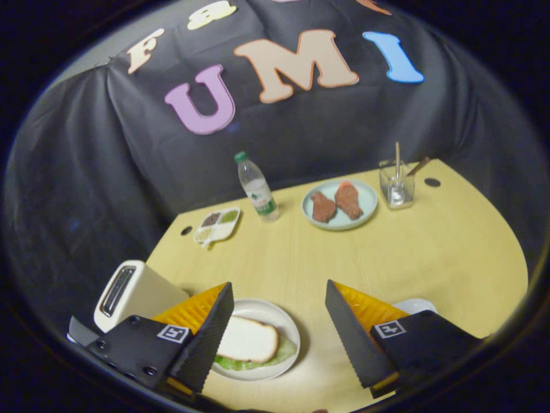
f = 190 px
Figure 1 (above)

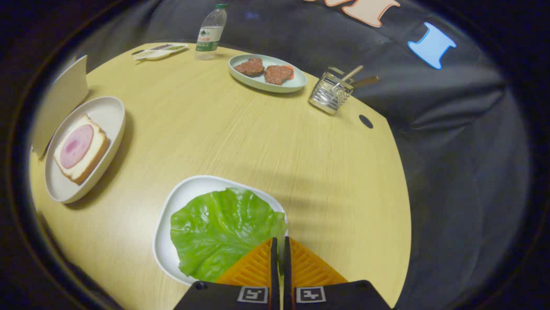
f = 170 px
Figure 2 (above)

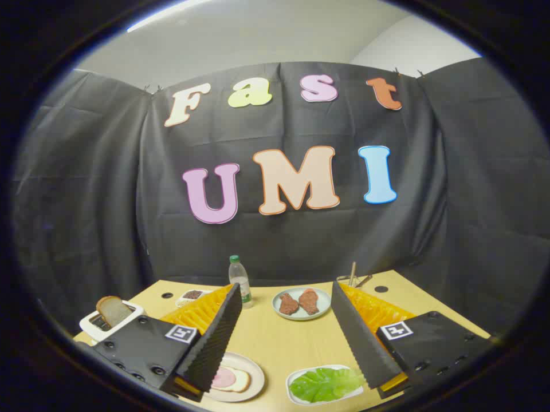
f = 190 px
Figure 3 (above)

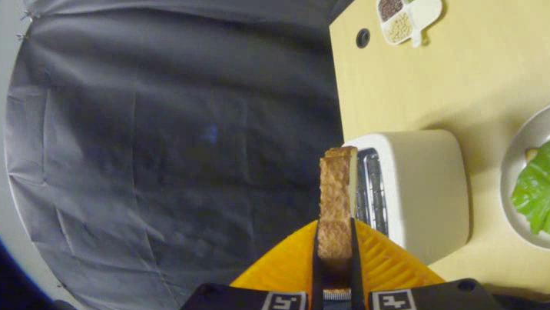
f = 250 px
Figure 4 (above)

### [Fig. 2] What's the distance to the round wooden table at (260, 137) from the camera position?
Around 288 millimetres

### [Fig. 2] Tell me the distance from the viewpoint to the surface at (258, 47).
Around 532 millimetres

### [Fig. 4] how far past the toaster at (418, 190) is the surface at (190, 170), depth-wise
Around 471 millimetres

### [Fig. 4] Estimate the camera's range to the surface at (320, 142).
Around 832 millimetres

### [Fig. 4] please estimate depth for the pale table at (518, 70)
Around 196 millimetres

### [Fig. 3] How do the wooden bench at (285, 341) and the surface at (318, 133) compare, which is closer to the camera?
The wooden bench at (285, 341)

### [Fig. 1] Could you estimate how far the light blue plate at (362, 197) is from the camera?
Around 482 millimetres

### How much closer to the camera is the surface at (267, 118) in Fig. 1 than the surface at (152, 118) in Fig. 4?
103 millimetres

